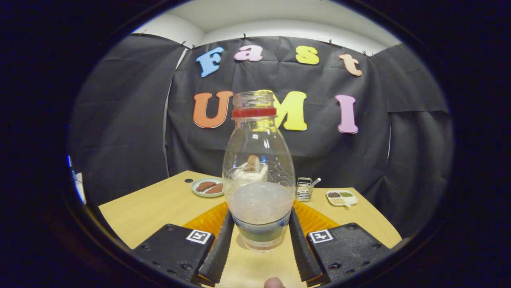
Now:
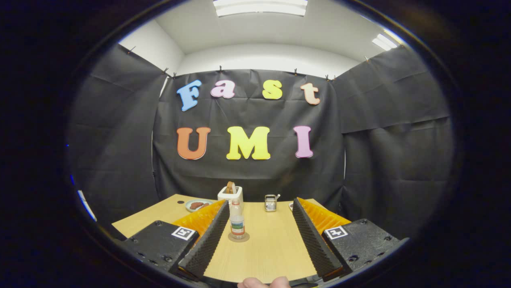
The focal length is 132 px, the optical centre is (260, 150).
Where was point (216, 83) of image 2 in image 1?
[240, 48]
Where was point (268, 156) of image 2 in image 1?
[304, 126]
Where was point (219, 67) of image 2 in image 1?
[243, 35]
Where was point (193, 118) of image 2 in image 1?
[214, 83]
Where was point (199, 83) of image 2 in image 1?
[221, 49]
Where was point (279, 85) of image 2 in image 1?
[314, 51]
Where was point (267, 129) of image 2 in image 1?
[303, 95]
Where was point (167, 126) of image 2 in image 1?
[183, 94]
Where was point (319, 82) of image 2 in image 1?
[358, 56]
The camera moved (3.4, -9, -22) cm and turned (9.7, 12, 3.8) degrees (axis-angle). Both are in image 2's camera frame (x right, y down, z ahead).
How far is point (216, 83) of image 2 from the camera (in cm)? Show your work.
In image 1: (240, 48)
Lens distortion: too large to triangulate
Depth by eye: about 114.9 cm
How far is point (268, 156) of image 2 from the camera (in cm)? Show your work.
In image 1: (304, 126)
Lens distortion: too large to triangulate
Depth by eye: about 105.0 cm
